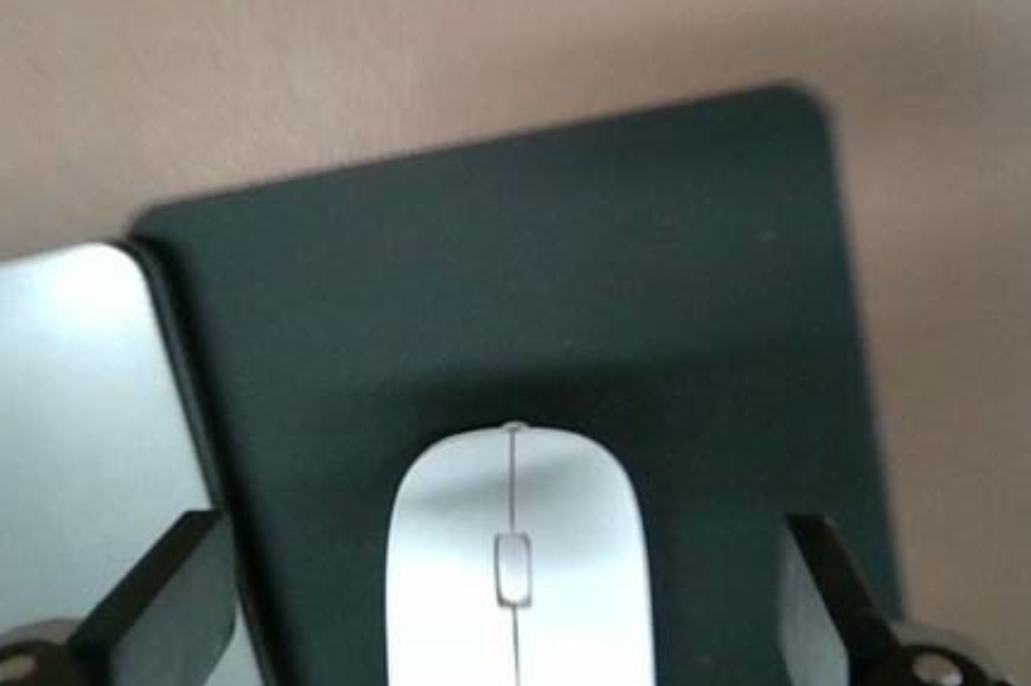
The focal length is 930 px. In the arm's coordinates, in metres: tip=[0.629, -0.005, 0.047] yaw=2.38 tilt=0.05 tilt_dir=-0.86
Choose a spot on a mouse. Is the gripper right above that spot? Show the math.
Mouse: at (516, 540)
Where the gripper would land: (523, 491)
Error right in the picture ≈ -0.002 m
Error up in the picture ≈ -0.010 m
Picture right, in the arm's axes = (cos(yaw), sin(yaw)) = (cos(2.38), sin(2.38)) = (-0.724, 0.690)
Picture up, in the arm's axes = (-sin(yaw), cos(yaw)) = (-0.690, -0.724)
Move = error right × picture right + error up × picture up = -0.002 × (-0.724, 0.690) + (-0.010) × (-0.690, -0.724) = (0.008, 0.006) m
Target = tip + move = (0.629, -0.005) + (0.008, 0.006) = (0.637, 0.001) m
Length of the move = √(0.008² + 0.006²) = 0.010 m
Lined up (within 0.02 m)? 0.010 < 0.02, so yes
